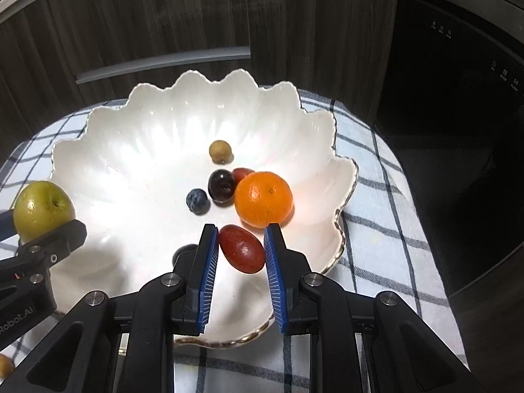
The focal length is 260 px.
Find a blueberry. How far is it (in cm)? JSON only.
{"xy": [196, 199], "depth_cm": 21.7}
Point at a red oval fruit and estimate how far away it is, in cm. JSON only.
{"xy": [242, 249], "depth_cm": 11.3}
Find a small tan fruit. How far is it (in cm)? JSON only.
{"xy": [219, 148], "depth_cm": 25.5}
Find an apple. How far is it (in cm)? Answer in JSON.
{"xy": [42, 206], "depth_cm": 12.3}
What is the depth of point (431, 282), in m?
0.15
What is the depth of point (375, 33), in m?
0.58
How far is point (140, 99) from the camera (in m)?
0.28
